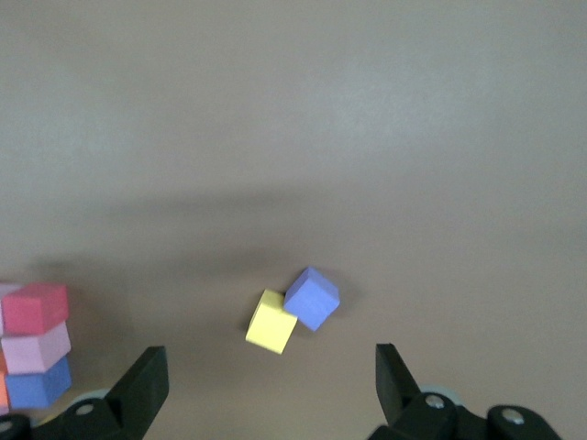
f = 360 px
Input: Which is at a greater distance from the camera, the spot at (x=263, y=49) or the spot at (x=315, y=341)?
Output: The spot at (x=315, y=341)
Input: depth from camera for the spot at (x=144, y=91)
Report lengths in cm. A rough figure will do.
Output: 52 centimetres
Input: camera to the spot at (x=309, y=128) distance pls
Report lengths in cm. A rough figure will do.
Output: 52 centimetres
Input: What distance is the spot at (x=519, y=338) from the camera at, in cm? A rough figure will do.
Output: 56 centimetres
